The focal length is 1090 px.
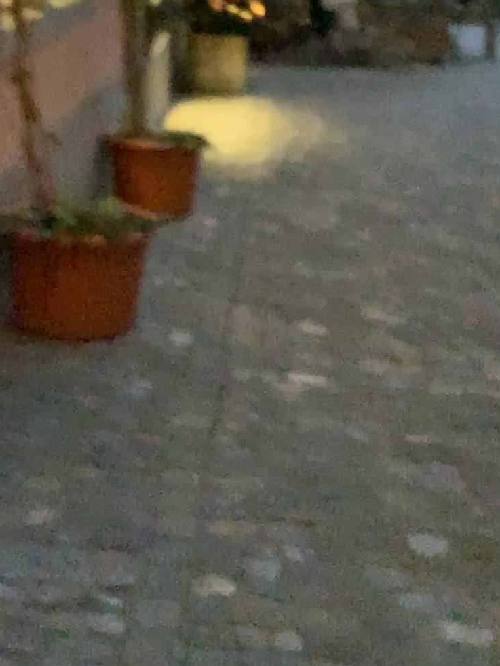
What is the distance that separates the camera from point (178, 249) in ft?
15.2

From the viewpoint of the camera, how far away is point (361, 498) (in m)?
2.63

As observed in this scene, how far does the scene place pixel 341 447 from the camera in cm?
289

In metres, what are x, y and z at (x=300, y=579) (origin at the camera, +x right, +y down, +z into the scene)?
(0.10, 0.50, 2.28)

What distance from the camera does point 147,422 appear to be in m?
2.97

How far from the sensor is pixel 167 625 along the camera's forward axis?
2.10 meters

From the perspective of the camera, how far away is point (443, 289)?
14.1ft

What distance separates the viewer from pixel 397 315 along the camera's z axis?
3.97 metres

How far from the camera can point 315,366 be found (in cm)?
345

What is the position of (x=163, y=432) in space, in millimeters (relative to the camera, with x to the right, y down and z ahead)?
(-229, 260, 2909)

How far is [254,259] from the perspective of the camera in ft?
15.0

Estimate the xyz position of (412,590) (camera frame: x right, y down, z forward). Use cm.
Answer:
(33, 52, 227)
